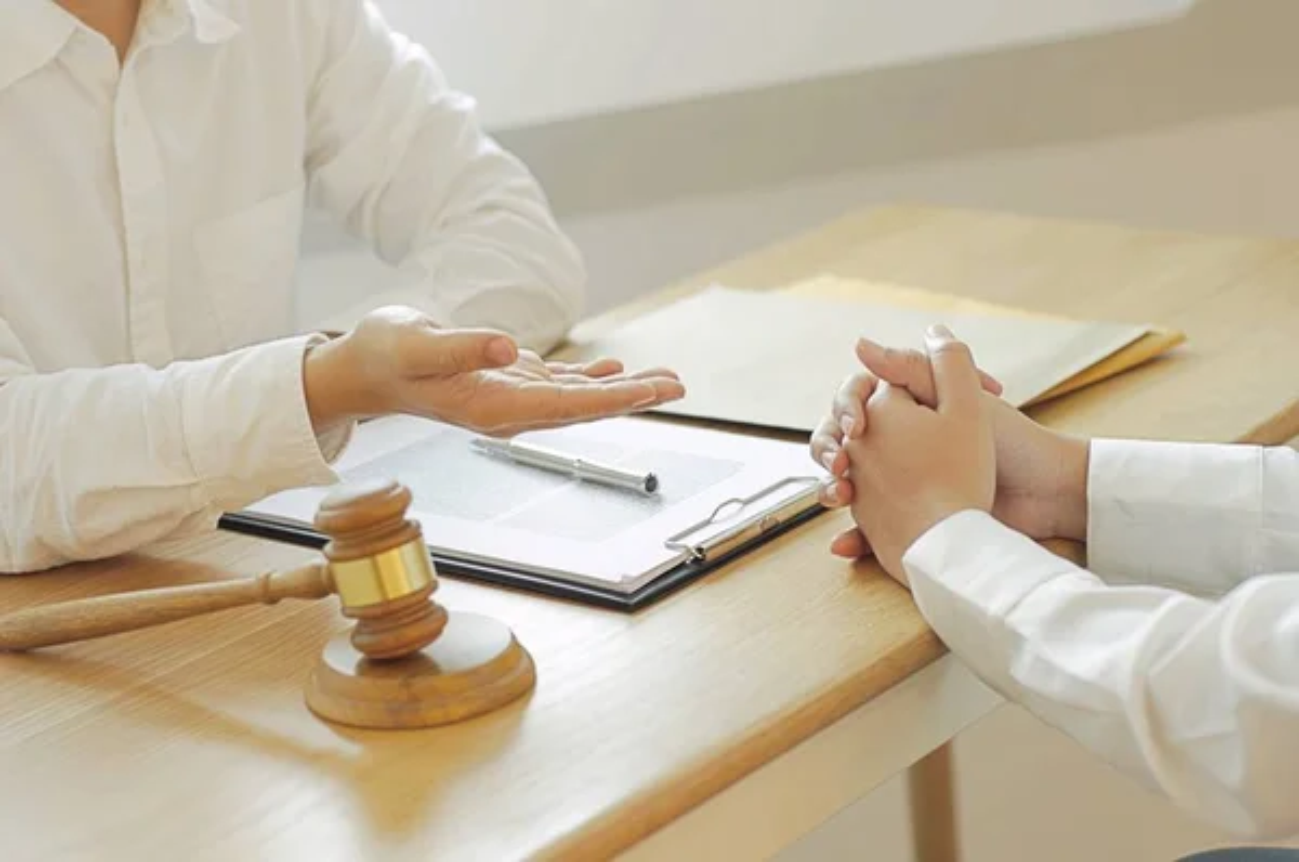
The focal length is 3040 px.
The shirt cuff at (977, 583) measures 0.08m across.
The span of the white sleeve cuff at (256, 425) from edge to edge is 0.09m.
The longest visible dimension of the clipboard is 0.32m.
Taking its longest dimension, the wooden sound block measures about 0.11m.
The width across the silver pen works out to 0.01m.
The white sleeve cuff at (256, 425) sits 1.66m from the camera.
